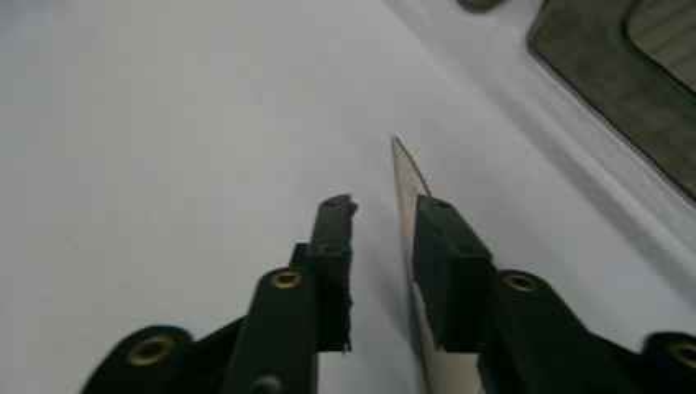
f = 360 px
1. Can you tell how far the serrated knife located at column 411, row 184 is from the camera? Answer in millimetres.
144 millimetres
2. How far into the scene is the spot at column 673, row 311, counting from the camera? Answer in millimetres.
120 millimetres
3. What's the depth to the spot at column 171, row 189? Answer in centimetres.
15.2 centimetres
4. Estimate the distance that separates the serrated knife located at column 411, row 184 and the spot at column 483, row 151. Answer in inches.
1.3 inches
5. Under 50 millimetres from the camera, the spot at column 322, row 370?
no
